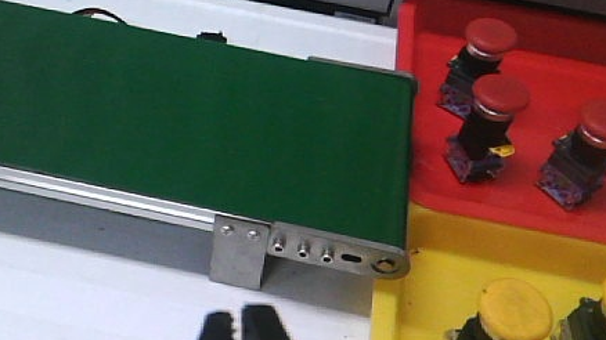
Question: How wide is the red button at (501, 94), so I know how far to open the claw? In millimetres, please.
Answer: 37 mm

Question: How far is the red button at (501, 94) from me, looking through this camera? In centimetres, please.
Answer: 46.1 cm

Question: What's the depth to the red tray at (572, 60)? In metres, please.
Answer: 0.611 m

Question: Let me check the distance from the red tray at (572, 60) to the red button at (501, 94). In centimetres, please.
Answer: 19.9 cm

